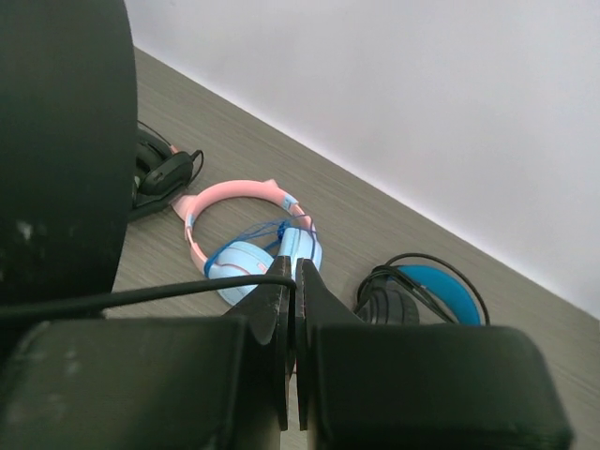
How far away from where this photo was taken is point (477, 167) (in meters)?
0.586

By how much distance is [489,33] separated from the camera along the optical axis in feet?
1.523

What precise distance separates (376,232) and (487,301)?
0.707 feet

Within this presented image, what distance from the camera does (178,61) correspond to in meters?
0.705

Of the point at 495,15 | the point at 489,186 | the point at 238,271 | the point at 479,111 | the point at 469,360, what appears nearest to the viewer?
the point at 469,360

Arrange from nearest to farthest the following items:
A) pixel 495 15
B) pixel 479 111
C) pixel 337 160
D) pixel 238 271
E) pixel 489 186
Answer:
pixel 238 271 → pixel 495 15 → pixel 479 111 → pixel 489 186 → pixel 337 160

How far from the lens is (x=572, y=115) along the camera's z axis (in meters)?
0.482

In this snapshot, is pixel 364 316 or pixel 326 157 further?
pixel 326 157

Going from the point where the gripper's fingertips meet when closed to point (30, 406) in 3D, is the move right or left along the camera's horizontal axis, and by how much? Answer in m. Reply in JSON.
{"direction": "left", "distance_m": 0.020}

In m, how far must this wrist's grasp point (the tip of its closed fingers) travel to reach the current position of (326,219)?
0.457

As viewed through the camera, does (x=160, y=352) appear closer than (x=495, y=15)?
Yes

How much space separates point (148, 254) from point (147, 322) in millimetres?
483

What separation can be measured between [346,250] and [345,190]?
0.128 meters

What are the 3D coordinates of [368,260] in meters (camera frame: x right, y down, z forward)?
(0.107, 0.056, 0.581)

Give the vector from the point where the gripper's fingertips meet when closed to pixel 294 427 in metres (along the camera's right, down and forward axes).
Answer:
(-0.005, 0.212, 0.264)

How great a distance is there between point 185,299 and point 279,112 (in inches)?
15.41

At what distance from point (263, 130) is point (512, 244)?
494 millimetres

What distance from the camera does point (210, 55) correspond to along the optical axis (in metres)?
0.669

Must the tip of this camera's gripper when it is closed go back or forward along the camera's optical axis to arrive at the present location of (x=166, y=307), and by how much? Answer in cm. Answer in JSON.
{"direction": "forward", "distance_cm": 29.9}

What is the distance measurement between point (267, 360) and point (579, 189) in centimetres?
64.0

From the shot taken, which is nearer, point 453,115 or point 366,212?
point 453,115

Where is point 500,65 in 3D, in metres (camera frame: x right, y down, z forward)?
(0.263, -0.211, 0.481)

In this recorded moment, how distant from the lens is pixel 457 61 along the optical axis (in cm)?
50.0

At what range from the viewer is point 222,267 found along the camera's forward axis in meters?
0.434

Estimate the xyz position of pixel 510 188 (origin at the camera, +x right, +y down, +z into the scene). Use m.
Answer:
(0.335, -0.057, 0.584)

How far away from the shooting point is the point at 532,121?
0.508 meters

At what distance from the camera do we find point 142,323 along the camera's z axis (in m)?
0.035
